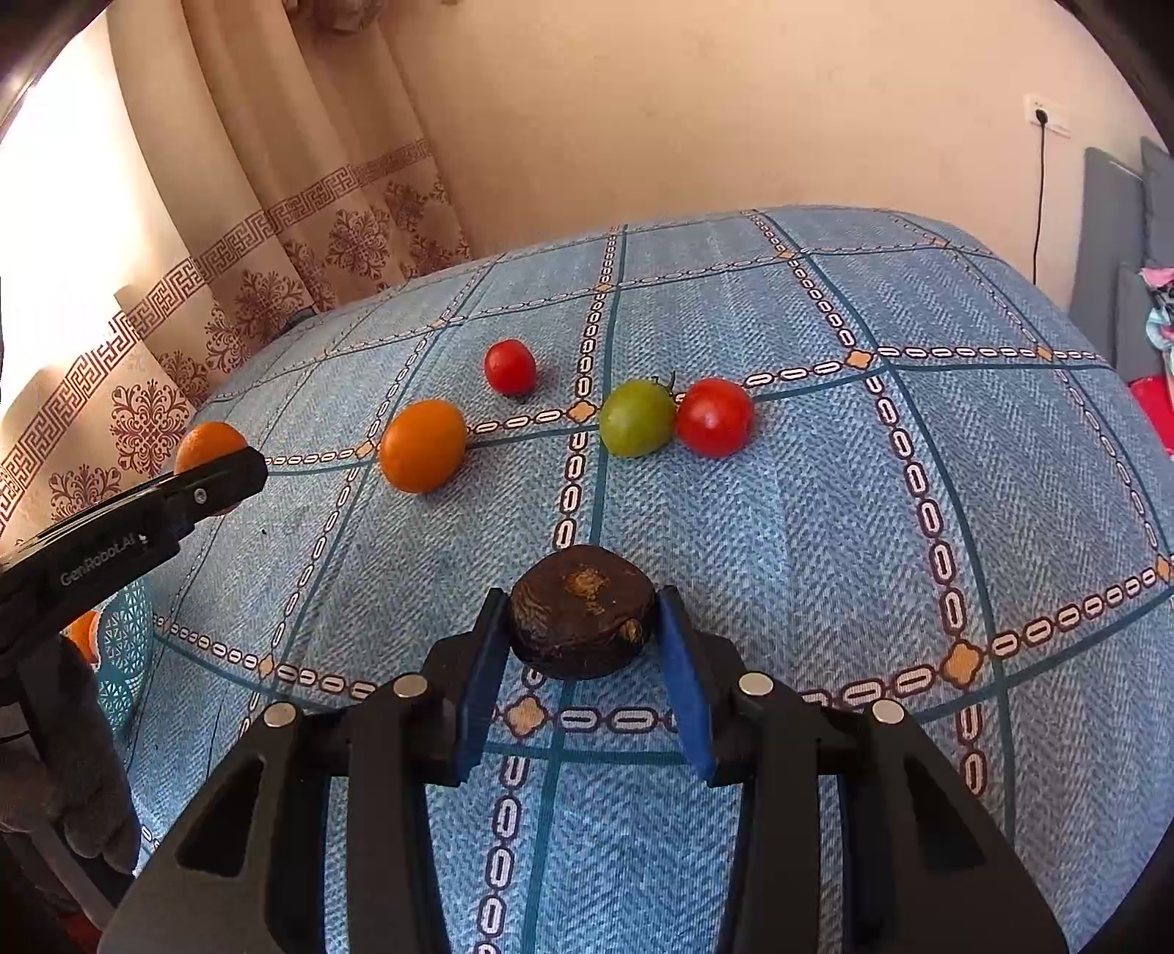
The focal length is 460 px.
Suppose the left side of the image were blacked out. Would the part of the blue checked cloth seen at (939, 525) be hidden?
No
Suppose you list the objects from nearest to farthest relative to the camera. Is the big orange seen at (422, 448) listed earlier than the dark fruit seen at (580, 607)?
No
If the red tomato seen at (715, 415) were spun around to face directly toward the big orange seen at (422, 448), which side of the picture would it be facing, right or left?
Left
